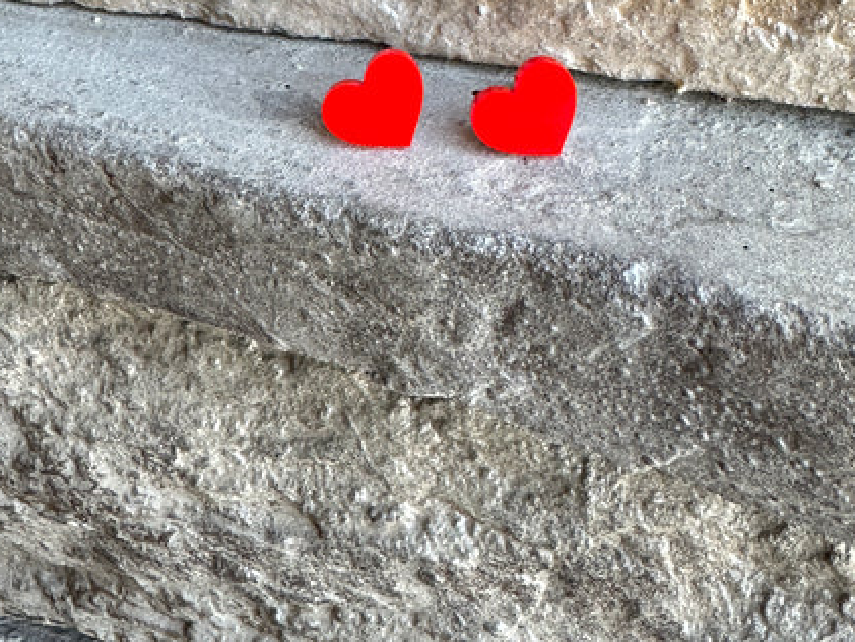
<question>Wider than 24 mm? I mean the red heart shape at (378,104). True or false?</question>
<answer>false</answer>
